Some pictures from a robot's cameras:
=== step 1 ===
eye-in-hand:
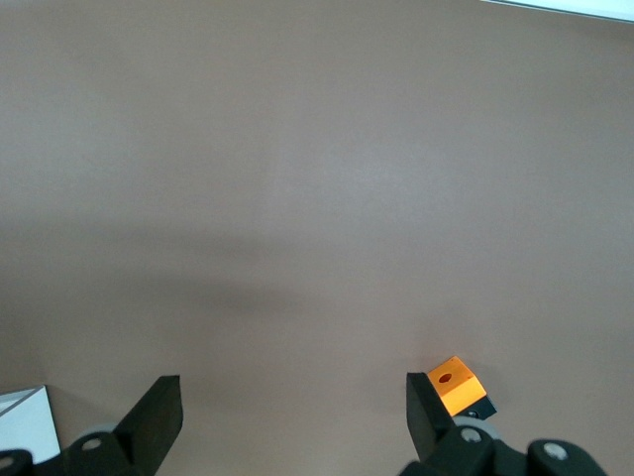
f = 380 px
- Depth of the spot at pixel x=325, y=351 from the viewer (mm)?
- 603mm
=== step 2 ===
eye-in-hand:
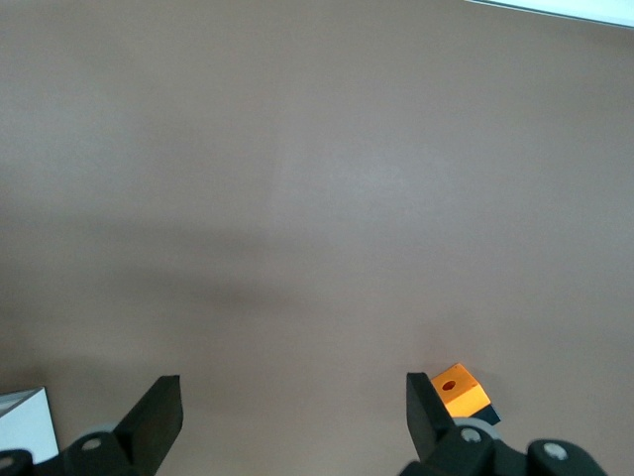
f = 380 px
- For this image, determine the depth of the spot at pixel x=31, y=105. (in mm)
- 553mm
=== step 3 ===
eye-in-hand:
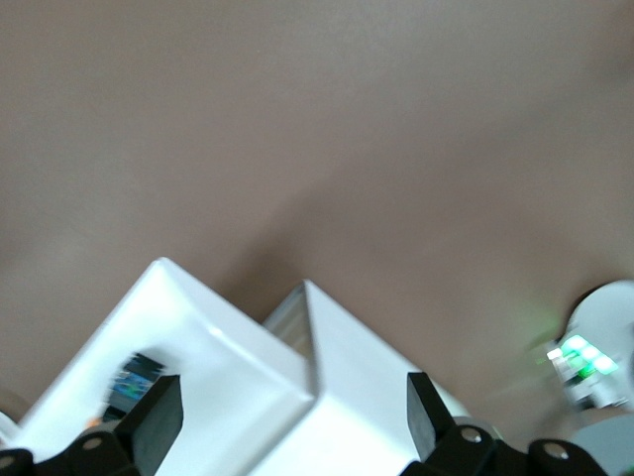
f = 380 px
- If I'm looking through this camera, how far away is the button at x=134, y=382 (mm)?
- 339mm
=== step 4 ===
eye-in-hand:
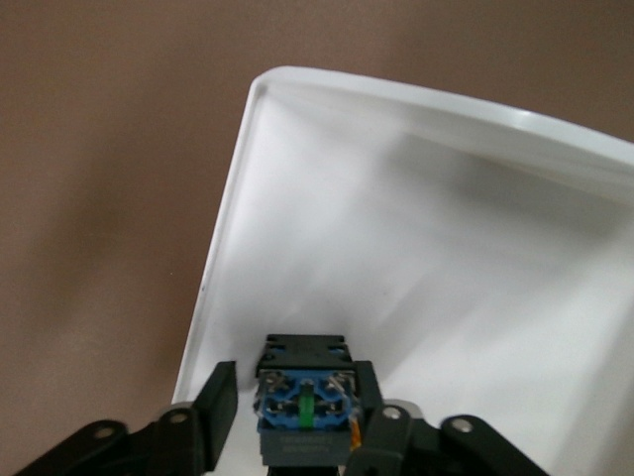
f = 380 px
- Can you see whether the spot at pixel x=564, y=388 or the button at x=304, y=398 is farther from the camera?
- the spot at pixel x=564, y=388
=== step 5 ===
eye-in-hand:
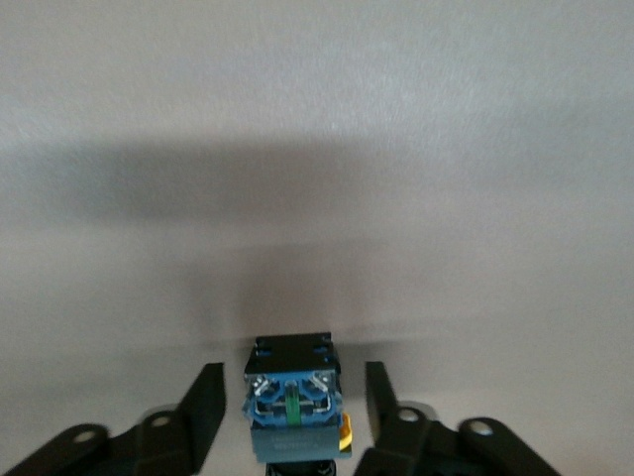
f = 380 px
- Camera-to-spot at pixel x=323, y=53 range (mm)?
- 133mm
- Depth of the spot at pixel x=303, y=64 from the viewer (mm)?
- 134mm
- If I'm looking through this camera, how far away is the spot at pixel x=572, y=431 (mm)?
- 176mm
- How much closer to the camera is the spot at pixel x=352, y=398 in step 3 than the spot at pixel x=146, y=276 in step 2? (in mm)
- 247mm
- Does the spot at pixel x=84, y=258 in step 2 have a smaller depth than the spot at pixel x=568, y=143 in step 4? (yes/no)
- no
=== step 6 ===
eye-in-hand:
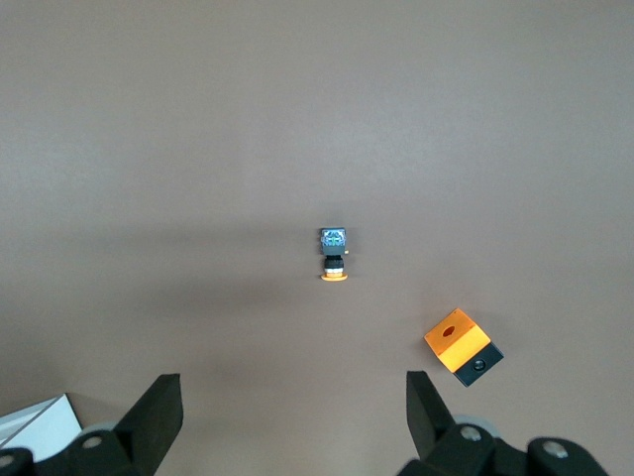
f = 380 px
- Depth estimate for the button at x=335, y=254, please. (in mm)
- 561mm
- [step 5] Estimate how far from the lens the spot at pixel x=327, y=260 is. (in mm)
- 152mm
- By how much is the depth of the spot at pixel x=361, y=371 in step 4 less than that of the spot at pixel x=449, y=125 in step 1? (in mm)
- 427mm
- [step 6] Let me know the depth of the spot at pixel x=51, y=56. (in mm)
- 544mm
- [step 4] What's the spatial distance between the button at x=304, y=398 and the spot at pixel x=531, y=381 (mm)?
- 107mm
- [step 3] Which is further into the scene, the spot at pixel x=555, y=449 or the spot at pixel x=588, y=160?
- the spot at pixel x=588, y=160
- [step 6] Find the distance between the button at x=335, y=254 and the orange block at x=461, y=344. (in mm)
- 217mm
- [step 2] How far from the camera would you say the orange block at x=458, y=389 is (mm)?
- 548mm
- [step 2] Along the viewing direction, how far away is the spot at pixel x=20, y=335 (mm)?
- 584mm
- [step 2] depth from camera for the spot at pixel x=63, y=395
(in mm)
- 594mm
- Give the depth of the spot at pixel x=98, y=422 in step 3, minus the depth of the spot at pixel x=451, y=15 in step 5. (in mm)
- 229mm
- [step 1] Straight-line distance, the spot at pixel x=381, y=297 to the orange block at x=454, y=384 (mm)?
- 160mm
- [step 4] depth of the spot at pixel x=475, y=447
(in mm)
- 97mm
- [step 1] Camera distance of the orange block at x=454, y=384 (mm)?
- 547mm
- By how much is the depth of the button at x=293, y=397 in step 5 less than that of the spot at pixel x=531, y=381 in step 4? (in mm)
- 36mm
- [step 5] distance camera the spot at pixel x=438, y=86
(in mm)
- 137mm
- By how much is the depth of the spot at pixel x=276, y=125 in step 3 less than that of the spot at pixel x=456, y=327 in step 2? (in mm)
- 81mm
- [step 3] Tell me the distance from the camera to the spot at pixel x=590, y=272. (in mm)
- 614mm
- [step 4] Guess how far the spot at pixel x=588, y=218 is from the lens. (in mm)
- 157mm
